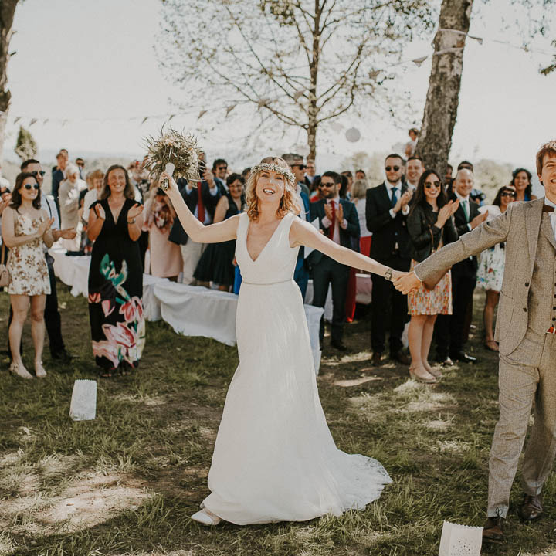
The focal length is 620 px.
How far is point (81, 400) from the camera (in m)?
4.969
